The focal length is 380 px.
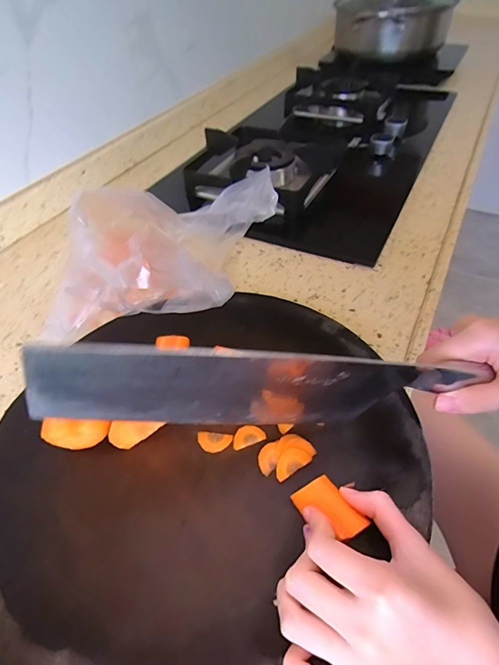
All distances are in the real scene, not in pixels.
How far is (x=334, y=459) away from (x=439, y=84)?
1109 millimetres

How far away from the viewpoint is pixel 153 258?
341 mm

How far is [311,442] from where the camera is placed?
0.285 m

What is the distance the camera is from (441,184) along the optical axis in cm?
65.4

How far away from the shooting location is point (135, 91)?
0.794m

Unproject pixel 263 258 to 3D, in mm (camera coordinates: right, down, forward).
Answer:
(19, -101, 523)

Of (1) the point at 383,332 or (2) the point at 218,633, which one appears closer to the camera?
(2) the point at 218,633

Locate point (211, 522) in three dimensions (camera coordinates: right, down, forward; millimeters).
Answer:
(-25, 127, 256)

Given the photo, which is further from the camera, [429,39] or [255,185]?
[429,39]

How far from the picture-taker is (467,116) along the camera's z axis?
2.732ft

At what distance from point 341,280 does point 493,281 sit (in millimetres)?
1617

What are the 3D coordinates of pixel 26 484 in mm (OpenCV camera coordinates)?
(-162, 110, 278)

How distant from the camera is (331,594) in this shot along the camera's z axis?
0.645 feet

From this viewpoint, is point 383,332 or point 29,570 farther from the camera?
point 383,332

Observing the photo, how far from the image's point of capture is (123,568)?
241 millimetres

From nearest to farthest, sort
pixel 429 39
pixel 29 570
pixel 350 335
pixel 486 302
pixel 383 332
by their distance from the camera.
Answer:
pixel 29 570 < pixel 350 335 < pixel 383 332 < pixel 429 39 < pixel 486 302

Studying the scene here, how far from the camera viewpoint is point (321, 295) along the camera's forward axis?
465 mm

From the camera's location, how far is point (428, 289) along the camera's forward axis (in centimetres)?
45.9

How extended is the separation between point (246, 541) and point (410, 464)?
125mm

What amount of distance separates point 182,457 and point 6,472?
0.129 m

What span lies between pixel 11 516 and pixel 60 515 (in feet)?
0.114

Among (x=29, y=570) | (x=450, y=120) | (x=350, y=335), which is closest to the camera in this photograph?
(x=29, y=570)

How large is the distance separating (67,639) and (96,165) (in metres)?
0.678
